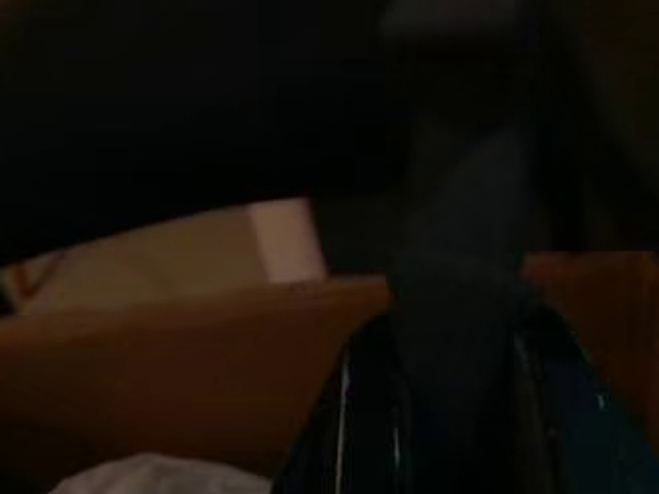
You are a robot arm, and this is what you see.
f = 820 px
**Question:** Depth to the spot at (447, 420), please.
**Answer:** The spot at (447, 420) sits about 3.3 inches away.

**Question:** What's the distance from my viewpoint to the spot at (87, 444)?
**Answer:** 20.2 inches, roughly.

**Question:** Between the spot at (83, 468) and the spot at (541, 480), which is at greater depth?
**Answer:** The spot at (83, 468) lies farther out.

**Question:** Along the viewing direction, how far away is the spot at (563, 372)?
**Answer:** Roughly 3.1 inches.

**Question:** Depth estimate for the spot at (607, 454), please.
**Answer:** Its depth is about 2.9 inches.

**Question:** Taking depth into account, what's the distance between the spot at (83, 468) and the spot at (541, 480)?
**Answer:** Best guess: 19.5 inches.

